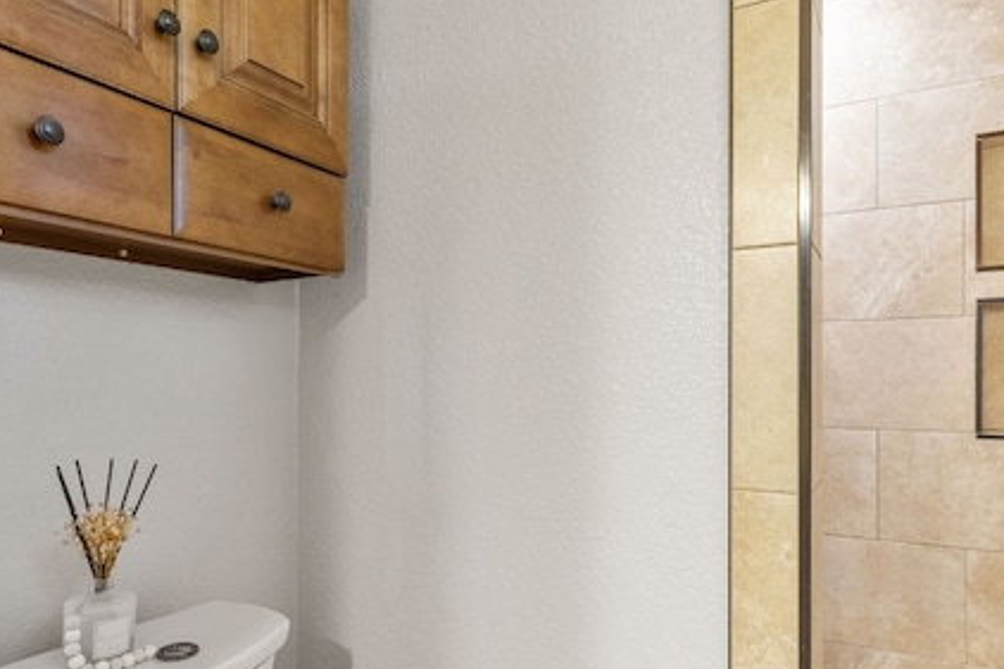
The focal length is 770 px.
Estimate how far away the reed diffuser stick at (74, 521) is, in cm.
93.1
